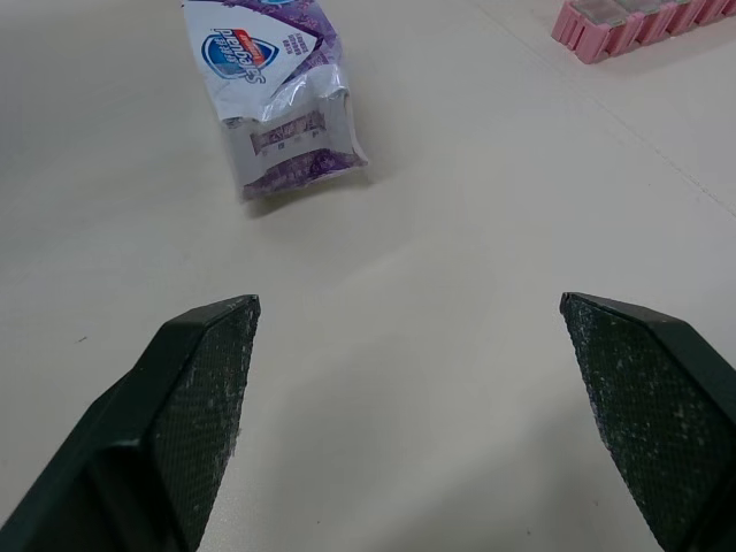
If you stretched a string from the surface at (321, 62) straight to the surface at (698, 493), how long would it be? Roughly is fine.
17 centimeters
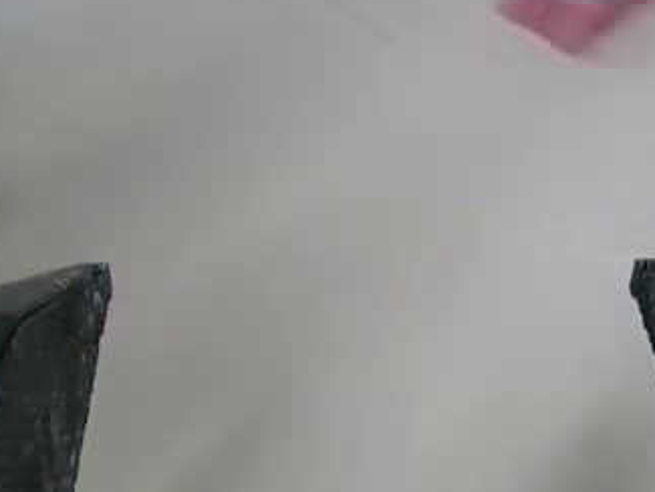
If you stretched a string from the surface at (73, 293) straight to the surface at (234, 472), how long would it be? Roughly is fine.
7 centimeters
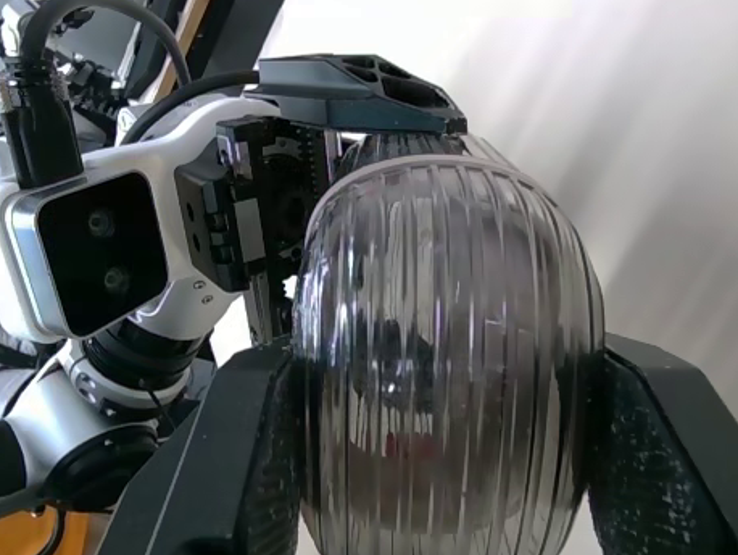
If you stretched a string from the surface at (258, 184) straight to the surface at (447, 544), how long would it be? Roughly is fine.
13 centimeters
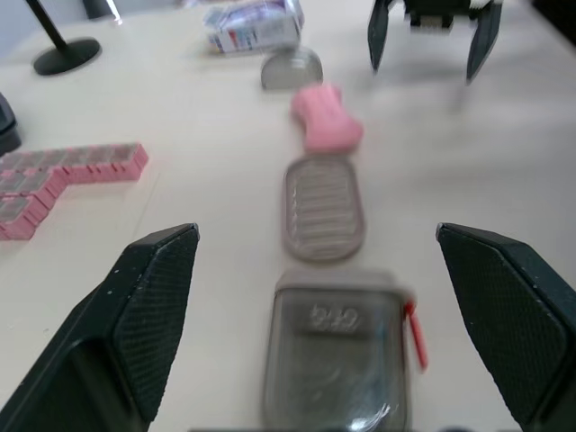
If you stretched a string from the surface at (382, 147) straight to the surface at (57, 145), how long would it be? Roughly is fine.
33 centimeters
